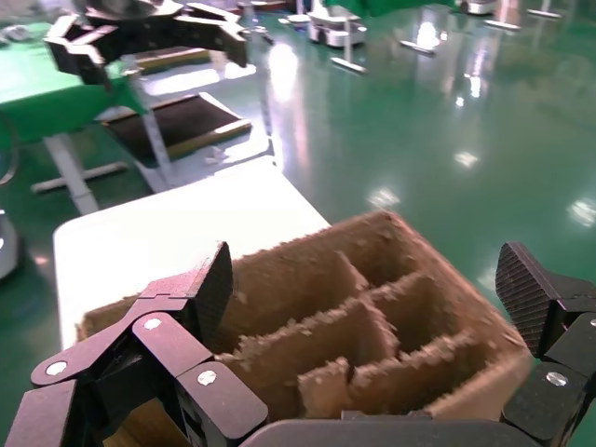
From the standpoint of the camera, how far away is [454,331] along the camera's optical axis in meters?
0.449

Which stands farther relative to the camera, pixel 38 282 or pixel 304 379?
pixel 38 282

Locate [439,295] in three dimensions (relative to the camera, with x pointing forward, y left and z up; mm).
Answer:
(466, -168, -86)

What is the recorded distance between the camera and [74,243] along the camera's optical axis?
3.243 ft

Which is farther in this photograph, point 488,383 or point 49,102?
point 49,102

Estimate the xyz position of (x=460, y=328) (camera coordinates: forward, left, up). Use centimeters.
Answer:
(43.8, -18.2, -11.8)

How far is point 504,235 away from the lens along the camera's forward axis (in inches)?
72.41

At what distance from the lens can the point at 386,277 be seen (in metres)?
0.570

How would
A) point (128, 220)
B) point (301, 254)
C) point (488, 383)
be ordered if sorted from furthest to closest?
point (128, 220) > point (301, 254) > point (488, 383)

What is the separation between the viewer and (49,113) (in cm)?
126.5

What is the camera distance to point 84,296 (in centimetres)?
84.7

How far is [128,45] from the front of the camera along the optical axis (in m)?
0.382

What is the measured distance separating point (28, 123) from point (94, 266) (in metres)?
0.615

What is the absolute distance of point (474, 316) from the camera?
412 mm

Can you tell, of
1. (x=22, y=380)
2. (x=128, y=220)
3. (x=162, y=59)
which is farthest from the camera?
(x=162, y=59)

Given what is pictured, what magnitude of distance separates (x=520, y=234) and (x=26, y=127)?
194.8cm

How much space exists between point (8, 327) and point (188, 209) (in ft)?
3.538

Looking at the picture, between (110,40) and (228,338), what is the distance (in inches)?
13.90

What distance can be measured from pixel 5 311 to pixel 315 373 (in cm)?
177.3

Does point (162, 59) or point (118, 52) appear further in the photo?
point (162, 59)

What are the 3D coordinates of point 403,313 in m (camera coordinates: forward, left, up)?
(0.491, -0.131, -0.111)

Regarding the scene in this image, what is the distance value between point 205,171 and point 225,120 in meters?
0.421

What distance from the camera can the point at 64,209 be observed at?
89.20 inches
